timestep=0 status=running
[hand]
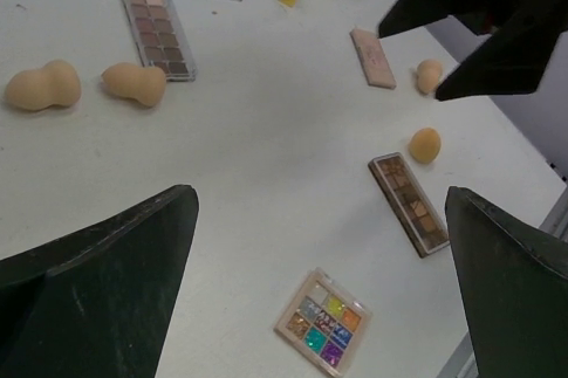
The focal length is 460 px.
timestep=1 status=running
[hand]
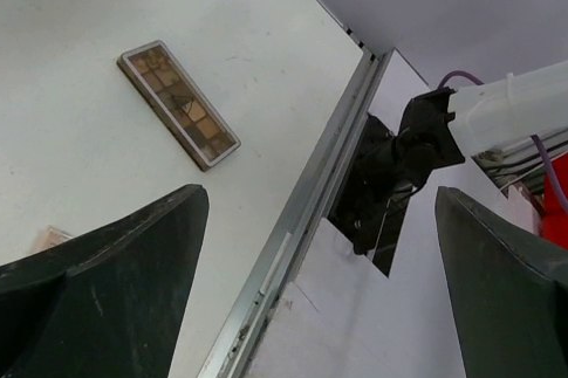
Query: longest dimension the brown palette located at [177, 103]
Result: 12.9 centimeters
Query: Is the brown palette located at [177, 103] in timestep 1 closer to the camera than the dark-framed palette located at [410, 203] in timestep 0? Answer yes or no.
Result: yes
